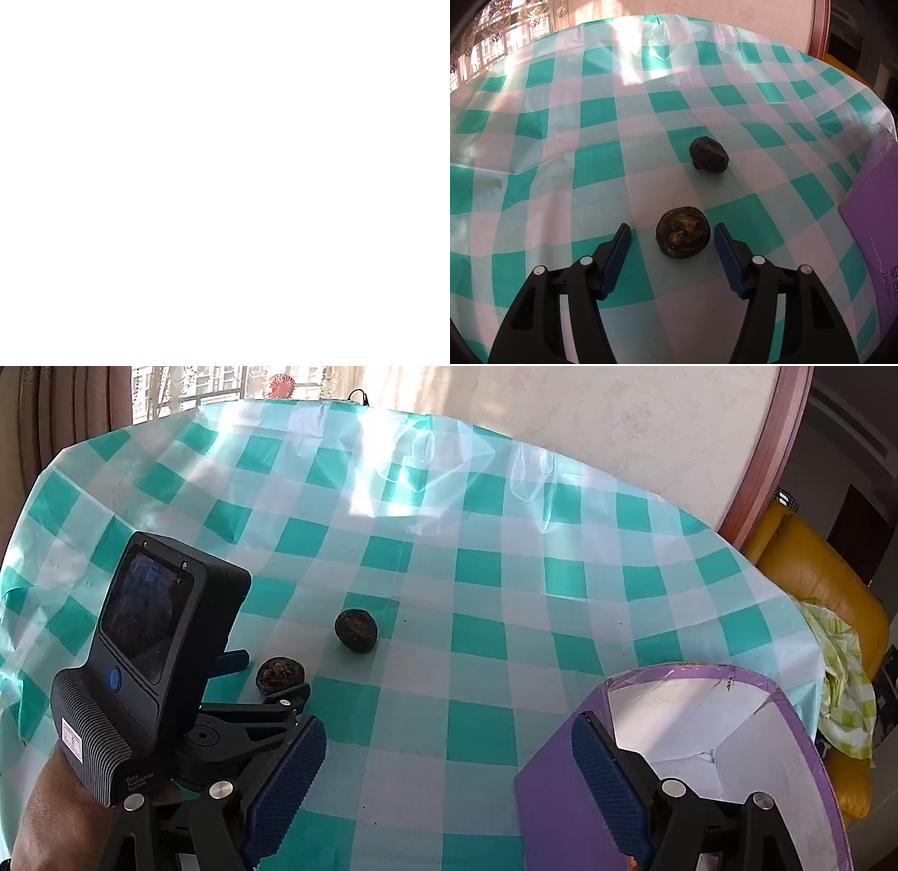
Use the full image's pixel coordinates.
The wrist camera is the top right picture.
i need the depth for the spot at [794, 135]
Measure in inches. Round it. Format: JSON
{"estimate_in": 9}
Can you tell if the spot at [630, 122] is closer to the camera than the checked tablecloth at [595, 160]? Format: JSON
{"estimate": false}
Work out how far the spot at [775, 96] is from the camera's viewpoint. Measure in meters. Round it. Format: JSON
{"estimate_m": 0.28}
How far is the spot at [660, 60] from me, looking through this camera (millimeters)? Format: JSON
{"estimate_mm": 265}
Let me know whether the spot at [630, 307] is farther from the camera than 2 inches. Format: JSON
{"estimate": true}
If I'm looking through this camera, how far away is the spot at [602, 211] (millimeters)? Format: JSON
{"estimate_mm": 138}
